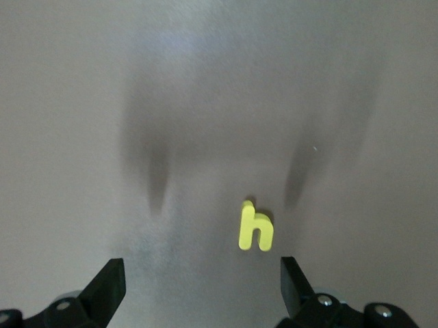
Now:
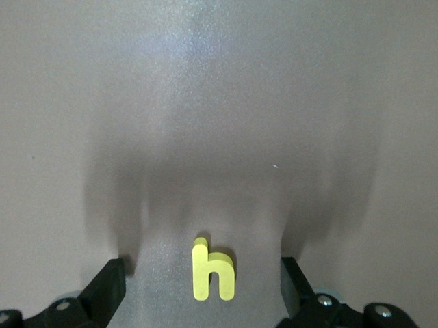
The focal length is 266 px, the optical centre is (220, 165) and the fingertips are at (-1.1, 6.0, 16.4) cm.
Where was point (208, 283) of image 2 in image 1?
[251, 236]
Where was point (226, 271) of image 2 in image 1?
[267, 228]
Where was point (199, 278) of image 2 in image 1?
[245, 231]
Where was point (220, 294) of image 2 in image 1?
[259, 245]
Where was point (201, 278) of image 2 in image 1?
[246, 232]
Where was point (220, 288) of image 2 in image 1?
[260, 241]
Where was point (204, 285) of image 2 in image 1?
[248, 238]
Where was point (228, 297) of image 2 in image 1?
[265, 249]
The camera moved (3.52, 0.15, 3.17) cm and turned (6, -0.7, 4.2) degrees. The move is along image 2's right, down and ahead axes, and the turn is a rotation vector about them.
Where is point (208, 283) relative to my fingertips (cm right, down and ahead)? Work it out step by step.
Same point in image 1: (251, 236)
Lens distortion: small
Without the rotation = (251, 236) rotated by (-6, 0.7, -4.2) degrees = (262, 264)
Disparity in x = 262 - 208 = 54 px
Pixels from centre = 262 - 220 = 42 px
Depth = (focal length * move right - pixels from centre * move ahead) / disparity = (266 * 3.52 - 42 * 3.17) / 54 = (936.32 - 133.14) / 54 = 803.18 / 54 = 14.9 cm
Right of the camera = (x - centre x) * depth / focal length = (208 - 220) * 14.9 / 266 = -0.7 cm
Down from the camera = (y - centre y) * depth / focal length = (283 - 165) * 14.9 / 266 = 6.6 cm
From the fingertips = (right, down, depth) - fingertips = (-0.7, 6.6, 14.9) - (-1.1, 6.0, 16.4) = (0.4, 0.6, -1.5) cm
Would the fingertips close on that exact spot? yes
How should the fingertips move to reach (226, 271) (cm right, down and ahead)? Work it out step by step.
Same point in image 1: (267, 228)
Lens distortion: small
Without the rotation = (267, 228) rotated by (-6, 0.7, -4.2) degrees = (278, 255)
Disparity in x = 278 - 226 = 52 px
Pixels from centre = 278 - 220 = 58 px
Depth = (focal length * move right - pixels from centre * move ahead) / disparity = (266 * 3.52 - 58 * 3.17) / 52 = (936.32 - 183.86) / 52 = 752.46 / 52 = 14.5 cm
Right of the camera = (x - centre x) * depth / focal length = (226 - 220) * 14.5 / 266 = 0.3 cm
Down from the camera = (y - centre y) * depth / focal length = (271 - 165) * 14.5 / 266 = 5.8 cm
From the fingertips = (right, down, depth) - fingertips = (0.3, 5.8, 14.5) - (-1.1, 6.0, 16.4) = (1.4, -0.2, -1.9) cm
Would the fingertips close on that exact spot? yes
